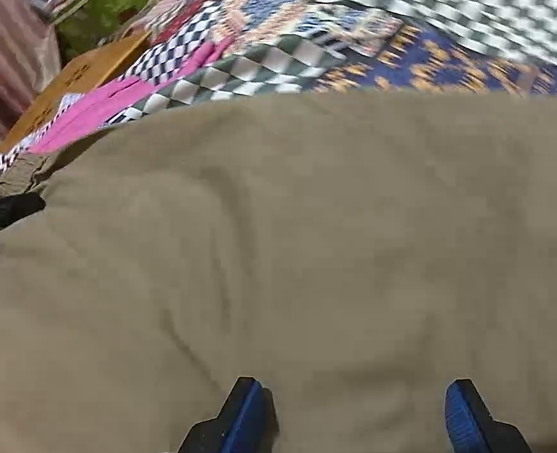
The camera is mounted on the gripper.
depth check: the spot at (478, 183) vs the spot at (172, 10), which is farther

The spot at (172, 10)

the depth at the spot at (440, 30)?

About 24.5 centimetres

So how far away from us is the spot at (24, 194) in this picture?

About 21.8 centimetres

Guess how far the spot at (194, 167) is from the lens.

About 18.3 centimetres

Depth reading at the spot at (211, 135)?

About 19.1 centimetres

